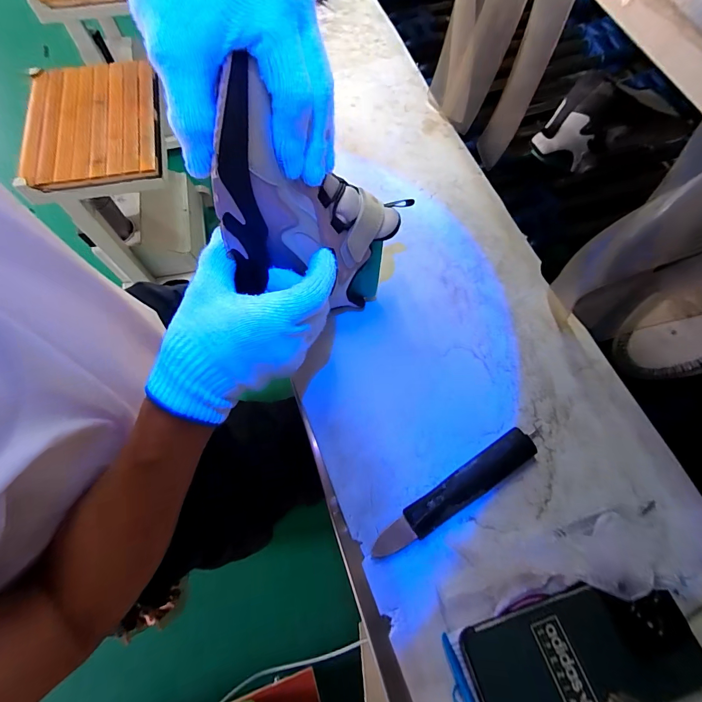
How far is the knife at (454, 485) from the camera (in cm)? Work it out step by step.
Edges: (371, 556), (530, 437)
Physical size parallel to the image plane ≈ 17.3 cm
Apparent size = √((530 - 371)² + (556 - 437)²) = 199 px
Focal length ≈ 370 px
Distance from the camera = focal length · physical size / apparent size = 370 · 17.3 / 199 = 32.2 cm
